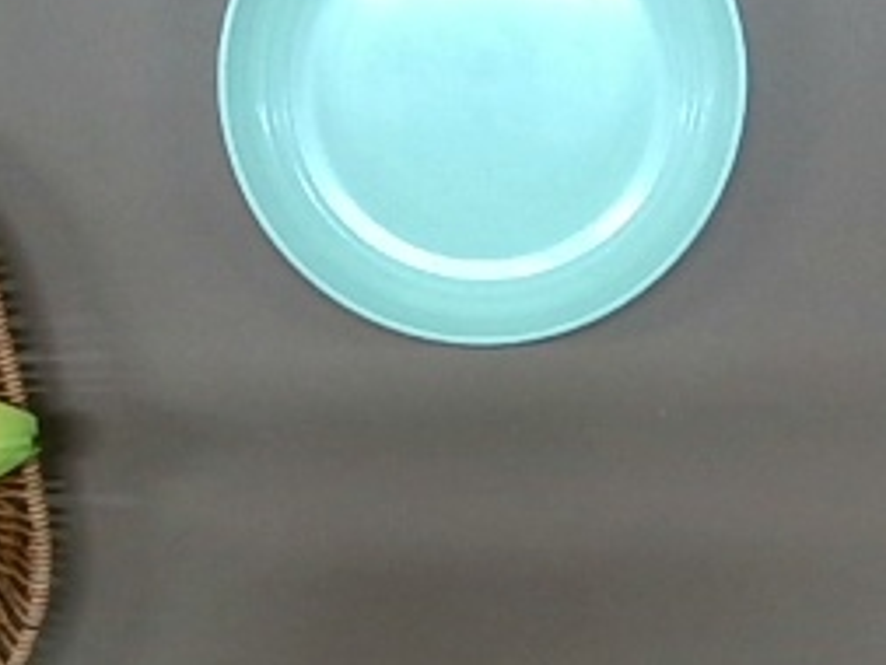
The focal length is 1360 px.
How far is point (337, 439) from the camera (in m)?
0.552
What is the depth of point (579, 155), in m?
0.528
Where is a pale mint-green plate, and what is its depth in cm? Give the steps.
Location: (485, 50)
Endpoints: (222, 80), (744, 80)
Apparent span = 744 − 222 = 522 px
Real span ≈ 19.6 cm
Depth = focal length × real span / apparent span = 1360 × 19.6 / 522 = 51.1 cm
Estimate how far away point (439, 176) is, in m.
0.530
